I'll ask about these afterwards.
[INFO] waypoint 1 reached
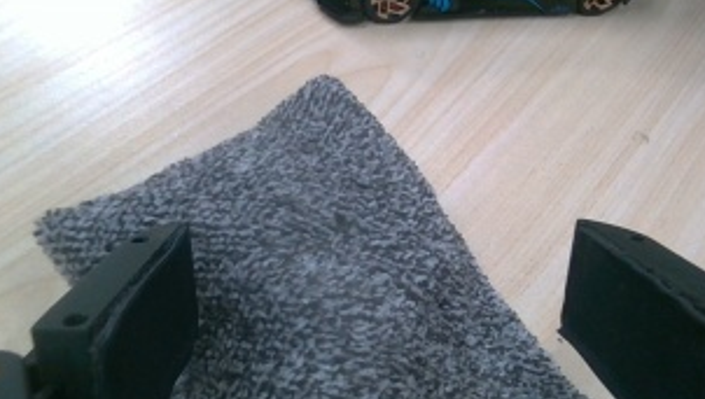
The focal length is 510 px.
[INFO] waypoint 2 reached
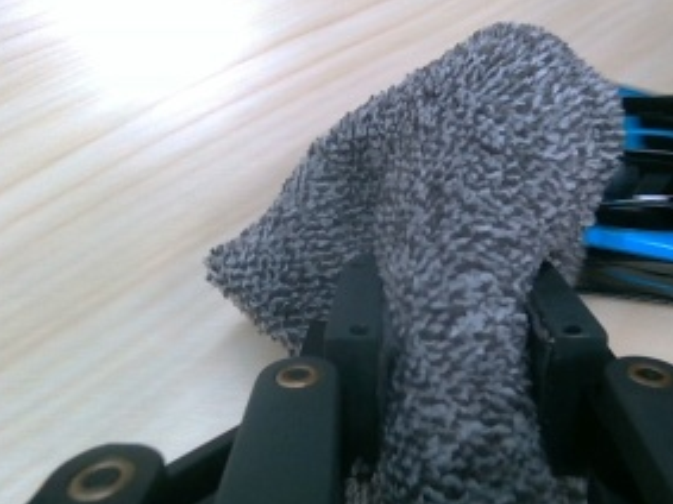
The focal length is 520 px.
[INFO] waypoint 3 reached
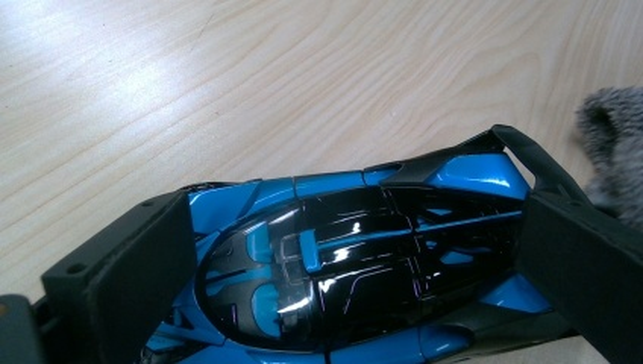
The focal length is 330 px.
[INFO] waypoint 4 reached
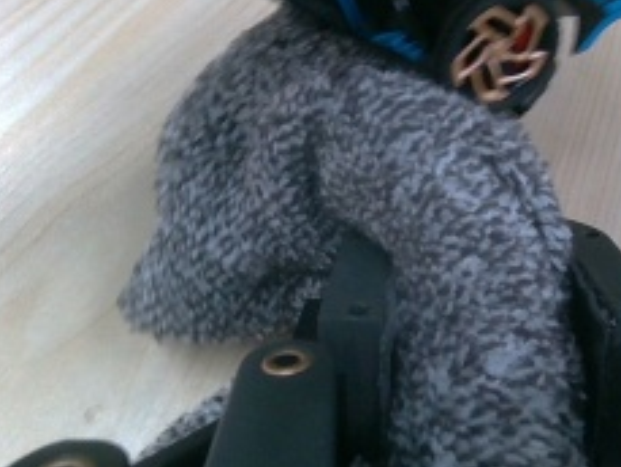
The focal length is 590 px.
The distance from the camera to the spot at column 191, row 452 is 7 centimeters.
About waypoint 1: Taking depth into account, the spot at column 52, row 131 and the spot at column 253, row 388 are 12 centimeters apart.
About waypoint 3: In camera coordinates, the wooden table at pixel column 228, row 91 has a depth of 17 centimeters.
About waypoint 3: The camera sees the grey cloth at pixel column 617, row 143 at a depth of 14 centimeters.
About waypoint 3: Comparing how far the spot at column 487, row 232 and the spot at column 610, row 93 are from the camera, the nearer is the spot at column 487, row 232.
